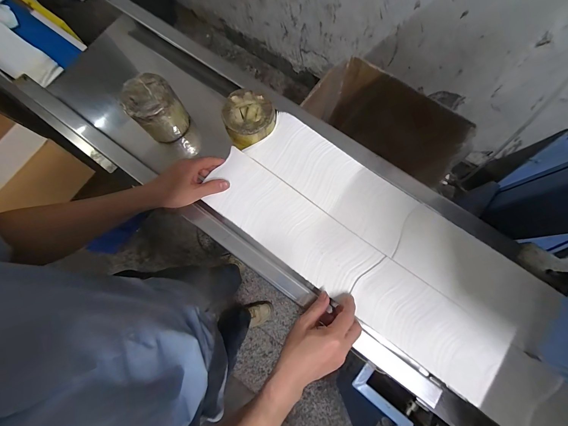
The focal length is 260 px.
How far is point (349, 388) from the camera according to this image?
1133mm

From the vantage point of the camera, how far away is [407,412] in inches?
22.41

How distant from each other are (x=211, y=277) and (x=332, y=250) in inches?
38.37

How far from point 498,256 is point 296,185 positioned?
0.342 meters

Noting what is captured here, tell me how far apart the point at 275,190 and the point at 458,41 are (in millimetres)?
933

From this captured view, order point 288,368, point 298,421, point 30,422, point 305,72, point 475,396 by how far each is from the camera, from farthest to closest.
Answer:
1. point 305,72
2. point 298,421
3. point 475,396
4. point 288,368
5. point 30,422

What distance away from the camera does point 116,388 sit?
27.5 centimetres

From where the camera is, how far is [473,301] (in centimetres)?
40.8

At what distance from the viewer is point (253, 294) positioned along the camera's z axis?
4.232 ft

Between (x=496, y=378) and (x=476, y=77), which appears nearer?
(x=496, y=378)

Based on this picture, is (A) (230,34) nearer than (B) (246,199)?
No

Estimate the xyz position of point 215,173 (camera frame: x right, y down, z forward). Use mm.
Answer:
(-126, -73, 474)

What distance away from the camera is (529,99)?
89.6cm

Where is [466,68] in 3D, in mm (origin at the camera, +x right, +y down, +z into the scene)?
(676, -533, 946)

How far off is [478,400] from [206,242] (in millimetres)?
1226

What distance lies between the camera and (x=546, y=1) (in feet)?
2.270

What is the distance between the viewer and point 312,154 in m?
0.474

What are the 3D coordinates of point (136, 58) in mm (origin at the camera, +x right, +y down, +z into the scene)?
(-435, -454, 754)

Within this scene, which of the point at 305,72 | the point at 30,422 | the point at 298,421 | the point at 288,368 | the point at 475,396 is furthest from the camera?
the point at 305,72

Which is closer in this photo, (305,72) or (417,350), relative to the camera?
(417,350)

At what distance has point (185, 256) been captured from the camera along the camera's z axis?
1.357 m

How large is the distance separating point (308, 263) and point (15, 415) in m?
0.343

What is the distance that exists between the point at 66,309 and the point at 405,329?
0.459 m
